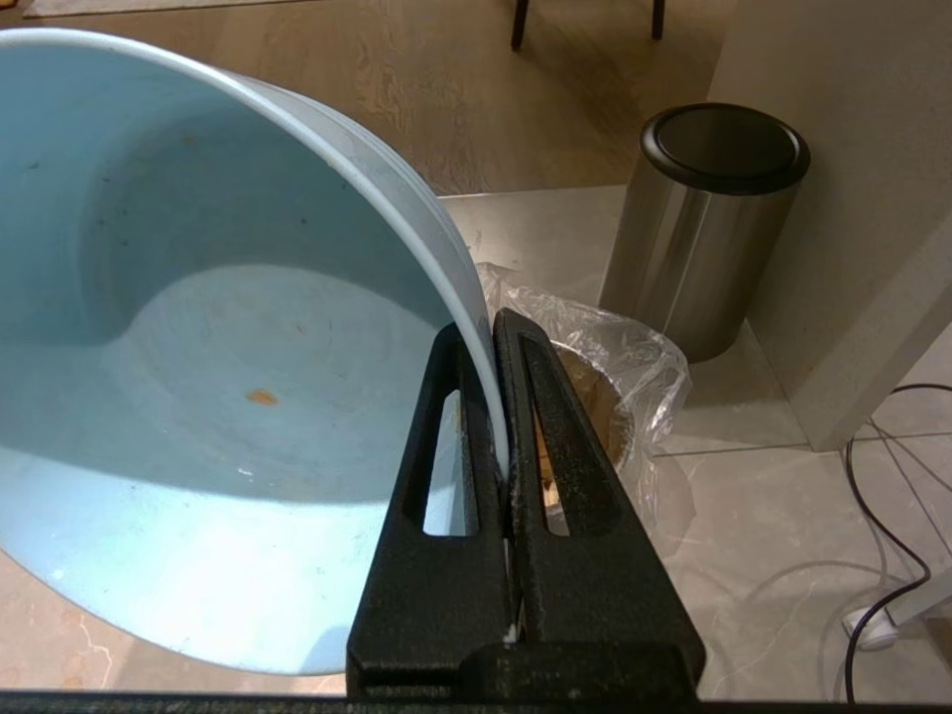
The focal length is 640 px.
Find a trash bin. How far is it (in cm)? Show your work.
Location: (724, 162)
Opposite edges: (627, 194), (768, 254)
Span in the image = sqrt((768 - 627)^2 + (254 - 194)^2) = 153 px
True span ≈ 19.7 cm
Distance = focal length * true span / span in the image = 640 * 19.7 / 153 = 82.4 cm
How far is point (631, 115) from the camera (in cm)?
144.3
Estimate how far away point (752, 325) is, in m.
0.982
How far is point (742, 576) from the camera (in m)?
0.756
